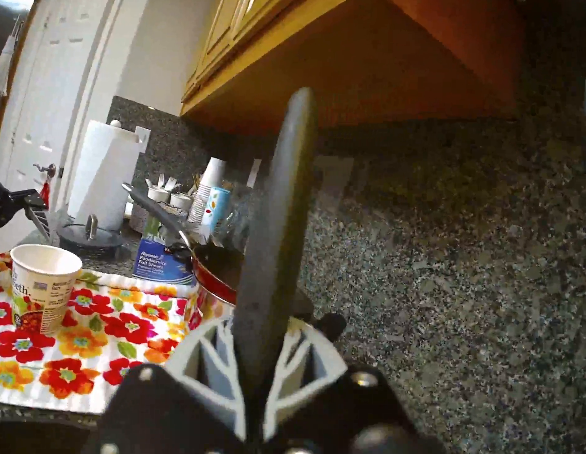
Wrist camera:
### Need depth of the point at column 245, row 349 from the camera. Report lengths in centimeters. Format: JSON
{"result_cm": 8.3}

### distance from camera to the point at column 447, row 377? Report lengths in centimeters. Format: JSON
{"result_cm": 38.2}

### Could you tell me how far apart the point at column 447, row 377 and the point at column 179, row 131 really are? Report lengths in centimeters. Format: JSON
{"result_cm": 145.0}

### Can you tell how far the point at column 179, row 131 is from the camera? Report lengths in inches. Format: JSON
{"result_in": 55.9}

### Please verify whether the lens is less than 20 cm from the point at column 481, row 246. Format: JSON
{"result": false}

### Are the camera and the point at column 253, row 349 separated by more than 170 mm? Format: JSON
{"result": false}

